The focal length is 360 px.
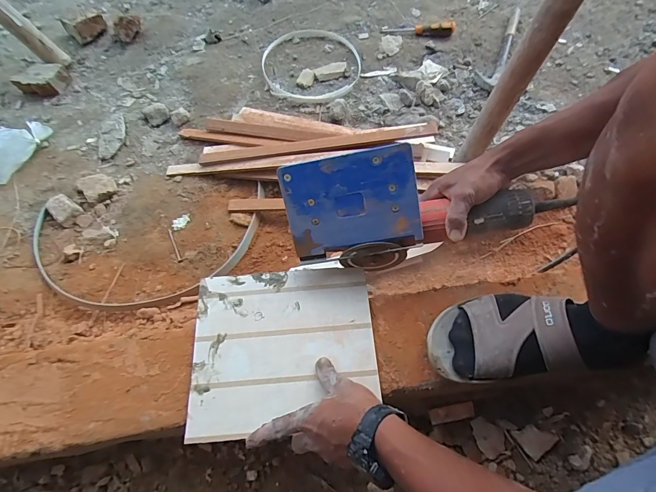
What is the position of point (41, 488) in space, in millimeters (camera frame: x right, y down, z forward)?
(-416, 352, 516)

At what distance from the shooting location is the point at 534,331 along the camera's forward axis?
0.446 meters

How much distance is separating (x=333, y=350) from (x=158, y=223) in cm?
47.7

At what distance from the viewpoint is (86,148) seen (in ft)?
2.723

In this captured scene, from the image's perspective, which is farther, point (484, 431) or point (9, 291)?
point (9, 291)

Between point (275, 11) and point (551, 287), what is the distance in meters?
1.023

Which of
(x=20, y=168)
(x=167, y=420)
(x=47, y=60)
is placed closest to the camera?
(x=167, y=420)

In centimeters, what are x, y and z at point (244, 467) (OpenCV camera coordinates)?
(-12.5, 33.2, 53.1)

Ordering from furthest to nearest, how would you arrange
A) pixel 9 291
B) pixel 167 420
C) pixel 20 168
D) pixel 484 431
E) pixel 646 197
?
1. pixel 20 168
2. pixel 9 291
3. pixel 484 431
4. pixel 167 420
5. pixel 646 197

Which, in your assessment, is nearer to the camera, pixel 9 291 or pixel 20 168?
pixel 9 291

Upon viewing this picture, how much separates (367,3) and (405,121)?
1.574ft

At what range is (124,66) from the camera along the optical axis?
945mm

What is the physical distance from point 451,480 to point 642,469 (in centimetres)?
18.0

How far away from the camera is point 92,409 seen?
471mm

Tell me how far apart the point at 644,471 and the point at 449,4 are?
1.179 m

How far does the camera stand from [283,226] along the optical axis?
0.726 m

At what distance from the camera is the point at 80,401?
18.79 inches

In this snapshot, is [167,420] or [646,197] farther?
[167,420]

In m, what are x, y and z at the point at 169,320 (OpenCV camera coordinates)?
(-0.287, 0.134, 0.642)

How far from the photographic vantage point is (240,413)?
0.455 meters

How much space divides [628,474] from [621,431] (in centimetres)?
28.2

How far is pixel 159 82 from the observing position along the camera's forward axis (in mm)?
927

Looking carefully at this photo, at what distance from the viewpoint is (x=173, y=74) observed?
92.9cm
